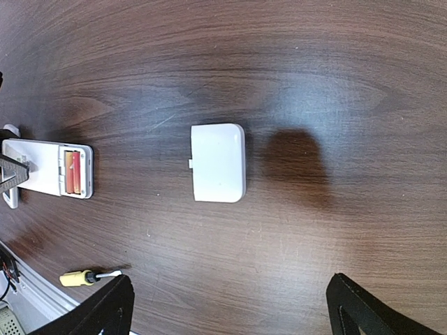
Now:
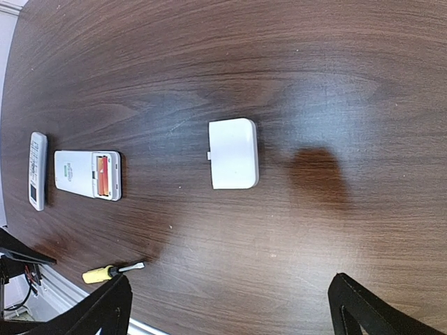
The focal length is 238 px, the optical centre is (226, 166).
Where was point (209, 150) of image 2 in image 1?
[190, 157]
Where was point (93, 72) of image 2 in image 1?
[66, 61]
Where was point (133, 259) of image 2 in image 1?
[111, 266]
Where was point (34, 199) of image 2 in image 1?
[8, 197]
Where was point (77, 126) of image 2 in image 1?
[50, 120]
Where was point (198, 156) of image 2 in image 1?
[178, 162]
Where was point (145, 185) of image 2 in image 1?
[121, 189]
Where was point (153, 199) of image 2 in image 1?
[129, 206]
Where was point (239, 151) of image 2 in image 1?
[225, 160]
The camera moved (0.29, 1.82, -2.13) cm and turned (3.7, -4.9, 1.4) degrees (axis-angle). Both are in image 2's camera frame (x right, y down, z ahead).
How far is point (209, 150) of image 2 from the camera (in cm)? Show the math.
Match in image 1: (190, 157)
Lens distortion: small
Corrected for the turn = (190, 157) rotated by (-3.7, 4.9, -1.4) degrees = (211, 173)
Shift in y = 173 - 150 = 23 px
Pixels from centre = 173 - 166 = 7 px
Depth = (focal length · move down - pixels from centre · move ahead) / shift = (238 · 1.82 - 7 · (-2.13)) / 23 = (433.16 - (-14.91)) / 23 = 448.07 / 23 = 19.5 cm
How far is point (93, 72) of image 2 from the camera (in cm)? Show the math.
Match in image 1: (66, 61)
Lens distortion: too large to triangulate
Depth by eye ≈ 26.0 cm
